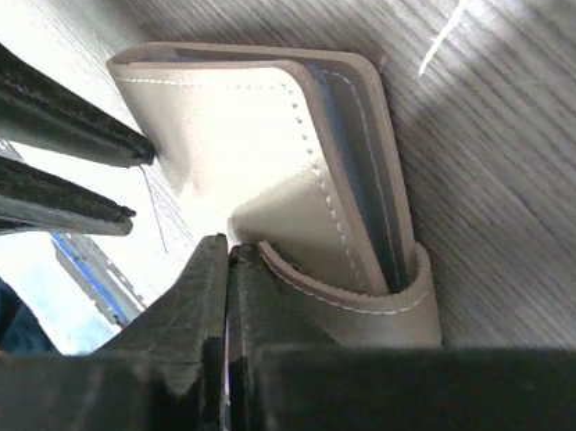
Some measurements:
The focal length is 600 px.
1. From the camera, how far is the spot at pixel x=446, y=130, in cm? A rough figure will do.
10 cm
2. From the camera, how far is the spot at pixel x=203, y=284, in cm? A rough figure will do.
11 cm
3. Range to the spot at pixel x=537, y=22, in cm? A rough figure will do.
8 cm
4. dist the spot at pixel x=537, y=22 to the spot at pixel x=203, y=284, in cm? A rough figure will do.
7 cm
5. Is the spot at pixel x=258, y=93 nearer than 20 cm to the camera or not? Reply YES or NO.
YES
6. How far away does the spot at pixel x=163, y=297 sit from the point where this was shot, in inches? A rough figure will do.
4 in
